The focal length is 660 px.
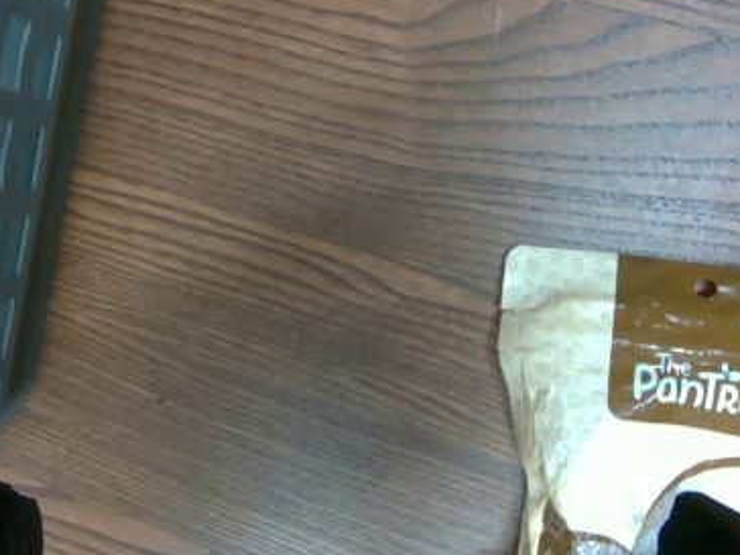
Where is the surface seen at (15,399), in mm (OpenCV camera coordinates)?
(-178, 61, 322)

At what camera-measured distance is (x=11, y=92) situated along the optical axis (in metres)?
0.233

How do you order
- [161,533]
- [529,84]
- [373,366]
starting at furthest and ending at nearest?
[161,533] → [373,366] → [529,84]

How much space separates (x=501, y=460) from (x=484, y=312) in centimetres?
6.6

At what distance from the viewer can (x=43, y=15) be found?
0.784ft

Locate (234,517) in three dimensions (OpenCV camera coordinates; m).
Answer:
(-0.066, 0.116, 0.315)

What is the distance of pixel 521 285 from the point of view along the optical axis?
276 millimetres

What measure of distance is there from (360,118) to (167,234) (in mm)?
105

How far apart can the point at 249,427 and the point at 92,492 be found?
9.3 cm

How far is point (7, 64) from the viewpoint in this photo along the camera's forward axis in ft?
0.740

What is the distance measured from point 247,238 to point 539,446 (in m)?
0.154

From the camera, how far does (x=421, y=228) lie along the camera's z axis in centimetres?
28.8

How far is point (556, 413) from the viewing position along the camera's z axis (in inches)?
10.10

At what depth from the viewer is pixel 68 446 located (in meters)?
0.326

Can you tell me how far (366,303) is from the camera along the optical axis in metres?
0.295

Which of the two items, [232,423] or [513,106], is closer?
[513,106]

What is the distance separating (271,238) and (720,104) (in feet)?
0.634

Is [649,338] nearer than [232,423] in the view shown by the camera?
Yes

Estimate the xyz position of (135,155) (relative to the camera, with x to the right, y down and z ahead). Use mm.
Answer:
(-110, -57, 306)

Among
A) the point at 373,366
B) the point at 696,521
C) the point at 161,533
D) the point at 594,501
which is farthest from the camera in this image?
the point at 161,533

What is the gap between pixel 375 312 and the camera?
11.61 inches

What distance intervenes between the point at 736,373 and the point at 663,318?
1.27 inches

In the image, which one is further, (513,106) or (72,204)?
(72,204)
